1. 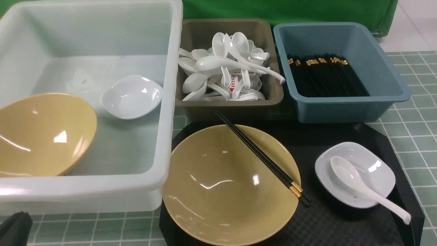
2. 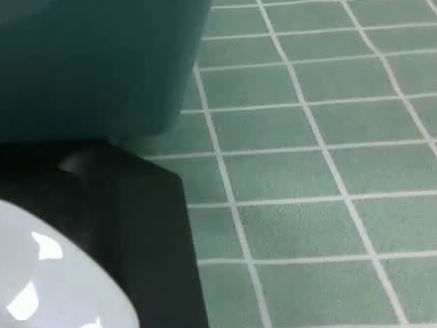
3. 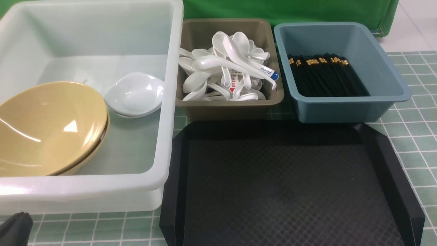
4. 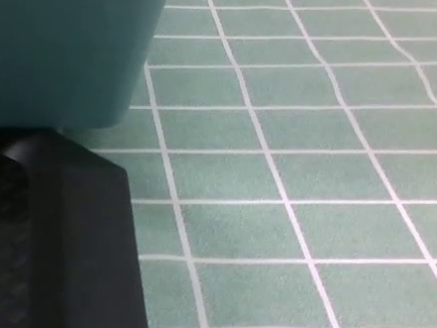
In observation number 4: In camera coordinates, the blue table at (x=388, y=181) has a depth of 16.9 inches.
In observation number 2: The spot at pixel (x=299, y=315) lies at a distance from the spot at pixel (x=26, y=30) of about 6.0 inches.
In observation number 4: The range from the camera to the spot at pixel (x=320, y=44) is 21.5 inches.
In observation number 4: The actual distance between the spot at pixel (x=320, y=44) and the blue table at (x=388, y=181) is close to 5.5 inches.
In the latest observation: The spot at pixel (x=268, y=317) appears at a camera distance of 13.4 inches.
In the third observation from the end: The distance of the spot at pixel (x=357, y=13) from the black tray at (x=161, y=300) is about 12.5 inches.
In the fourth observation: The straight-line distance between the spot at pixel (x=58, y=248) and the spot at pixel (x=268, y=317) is 3.3 inches.
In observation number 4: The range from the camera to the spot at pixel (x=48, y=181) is 14.0 inches.
